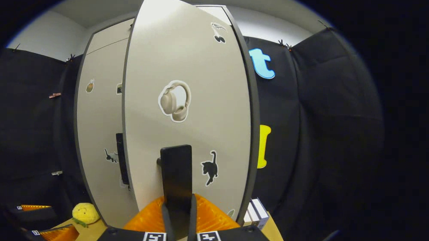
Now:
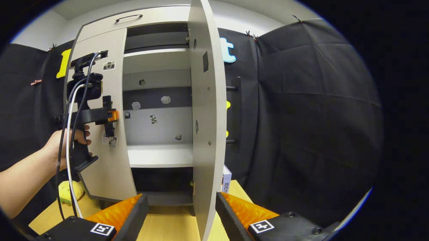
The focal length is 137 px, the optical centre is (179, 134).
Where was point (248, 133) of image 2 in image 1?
[286, 162]
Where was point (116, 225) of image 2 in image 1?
on the gripper
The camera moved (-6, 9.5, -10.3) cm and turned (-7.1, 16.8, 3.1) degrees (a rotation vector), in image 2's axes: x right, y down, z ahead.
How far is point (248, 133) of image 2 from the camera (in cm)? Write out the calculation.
In image 1: (286, 162)
Lens distortion: too large to triangulate
Depth ~ 101.0 cm
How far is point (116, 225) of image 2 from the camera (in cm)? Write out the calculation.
In image 1: it moves with the camera, so can't triangulate
Depth ~ 7.5 cm
